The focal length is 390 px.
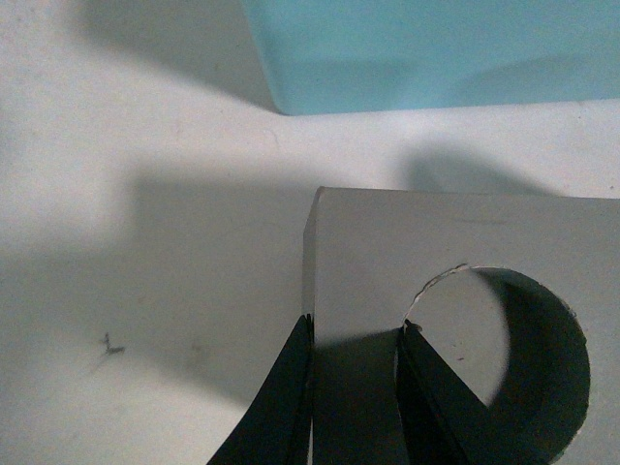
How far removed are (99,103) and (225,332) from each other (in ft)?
0.47

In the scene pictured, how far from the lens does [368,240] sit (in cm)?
9.6

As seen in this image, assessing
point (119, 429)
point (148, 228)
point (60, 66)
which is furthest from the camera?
point (60, 66)

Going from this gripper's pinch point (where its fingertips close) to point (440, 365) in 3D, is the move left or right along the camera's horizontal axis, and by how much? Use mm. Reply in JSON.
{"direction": "right", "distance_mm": 18}

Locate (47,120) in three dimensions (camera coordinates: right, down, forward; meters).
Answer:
(-0.141, -0.063, 0.205)

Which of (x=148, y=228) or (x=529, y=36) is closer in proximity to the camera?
(x=529, y=36)

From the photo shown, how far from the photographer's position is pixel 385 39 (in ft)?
0.46

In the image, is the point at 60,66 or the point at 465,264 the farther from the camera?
the point at 60,66

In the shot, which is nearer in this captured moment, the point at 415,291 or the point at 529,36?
the point at 415,291

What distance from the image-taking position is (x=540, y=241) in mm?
98

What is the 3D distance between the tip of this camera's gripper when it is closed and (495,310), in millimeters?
45

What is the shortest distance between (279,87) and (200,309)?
11.0 centimetres

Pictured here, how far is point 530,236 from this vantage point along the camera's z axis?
0.10 meters

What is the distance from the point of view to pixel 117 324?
0.593ft

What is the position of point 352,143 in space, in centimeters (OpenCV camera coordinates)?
(2.2, -4.9, 20.3)

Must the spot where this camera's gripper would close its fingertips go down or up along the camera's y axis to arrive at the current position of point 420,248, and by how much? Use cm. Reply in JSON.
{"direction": "up", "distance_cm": 1.9}

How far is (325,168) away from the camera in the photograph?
200 mm

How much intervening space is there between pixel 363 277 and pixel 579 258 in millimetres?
56

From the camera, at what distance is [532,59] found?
6.27 inches

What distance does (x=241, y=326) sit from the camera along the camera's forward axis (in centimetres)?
18.1

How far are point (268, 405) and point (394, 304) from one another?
4.0cm

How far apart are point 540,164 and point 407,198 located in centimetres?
14.2

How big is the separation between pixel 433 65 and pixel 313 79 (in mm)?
50

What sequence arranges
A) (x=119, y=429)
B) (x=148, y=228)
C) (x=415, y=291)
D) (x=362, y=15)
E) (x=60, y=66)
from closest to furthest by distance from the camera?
(x=415, y=291)
(x=362, y=15)
(x=119, y=429)
(x=148, y=228)
(x=60, y=66)

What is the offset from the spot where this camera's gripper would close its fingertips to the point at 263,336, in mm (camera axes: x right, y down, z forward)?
(-30, 24, 78)

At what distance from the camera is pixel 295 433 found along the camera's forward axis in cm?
6.6

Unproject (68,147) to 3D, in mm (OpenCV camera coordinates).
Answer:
(-127, -48, 202)
